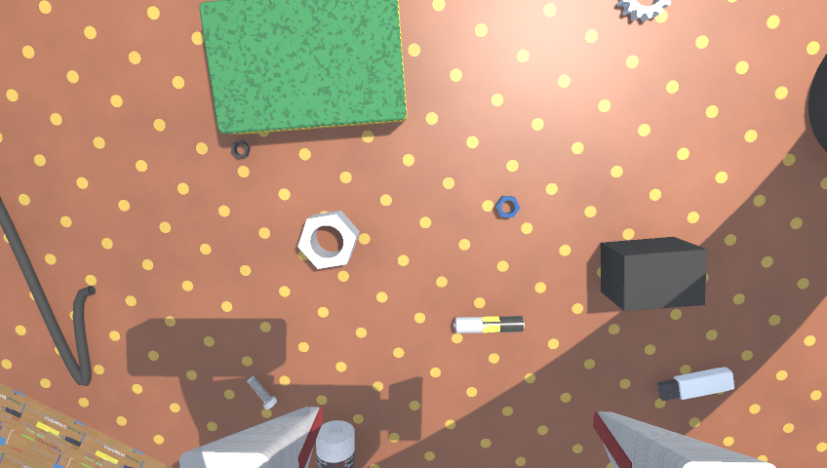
Prompt: How far must the jaws travel forward to reach the level of the nut at (324,254)?
Response: 154 millimetres

Prompt: I need to line up with the battery at (335,445). How far sideways?
Response: 68 millimetres left

Prompt: hand lined up w/ the nut at (510,213) to within 34 millimetres?
Response: no

Prompt: For a straight-on approach to the nut at (324,254), what lateral and vertical repositioning does the gripper need first?
Response: 74 millimetres left / 18 millimetres up

Prompt: Which way and how far, horizontally and vertically, to line the fingers up with the block at (653,273)?
Response: 122 millimetres right / 13 millimetres up

